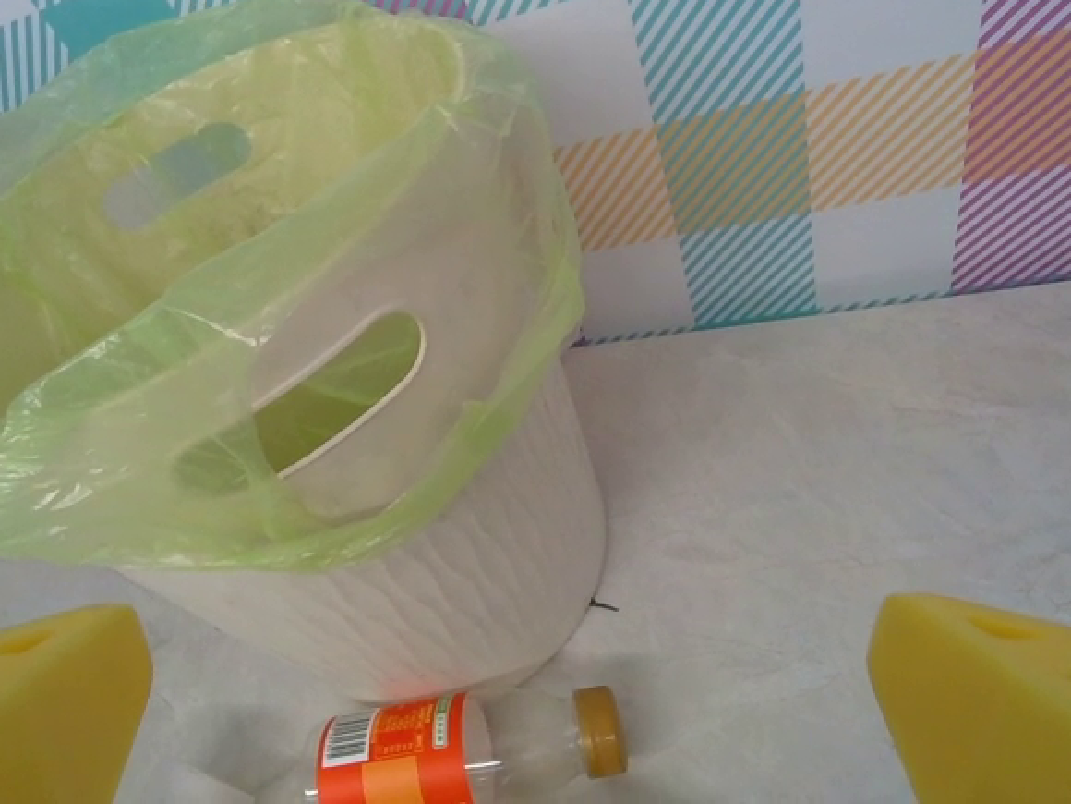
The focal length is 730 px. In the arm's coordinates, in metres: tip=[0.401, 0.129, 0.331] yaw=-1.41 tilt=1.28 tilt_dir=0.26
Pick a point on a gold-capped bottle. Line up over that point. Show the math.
Gold-capped bottle: at (468, 749)
Spot straight below the gripper: below the picture
Error right in the picture ~ -0.104 m
Error up in the picture ~ 0.080 m
Picture right, in the arm's axes = (cos(yaw), sin(yaw)) = (cos(-1.41), sin(-1.41)) = (0.160, -0.987)
Picture up, in the arm's axes = (-sin(yaw), cos(yaw)) = (0.987, 0.160)
Move = error right * picture right + error up * picture up = -0.104 * (0.160, -0.987) + 0.080 * (0.987, 0.160) = (0.062, 0.115) m
Goal = tip + move = (0.401, 0.129) + (0.062, 0.115) = (0.463, 0.244) m
Length of the move = sqrt(0.062**2 + 0.115**2) = 0.131 m
Lined up already (within 0.02 m)? 0.131 >= 0.02, so no
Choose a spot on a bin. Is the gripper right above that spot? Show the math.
Bin: at (447, 601)
Spot straight below the gripper: below the picture
Error right in the picture ~ -0.086 m
Error up in the picture ~ 0.113 m
Picture right, in the arm's axes = (cos(yaw), sin(yaw)) = (cos(-1.41), sin(-1.41)) = (0.160, -0.987)
Picture up, in the arm's axes = (-sin(yaw), cos(yaw)) = (0.987, 0.160)
Move = error right * picture right + error up * picture up = -0.086 * (0.160, -0.987) + 0.113 * (0.987, 0.160) = (0.098, 0.103) m
Goal = tip + move = (0.401, 0.129) + (0.098, 0.103) = (0.499, 0.232) m
Length of the move = sqrt(0.098**2 + 0.103**2) = 0.142 m
Lined up (within 0.02 m)? 0.142 >= 0.02, so no
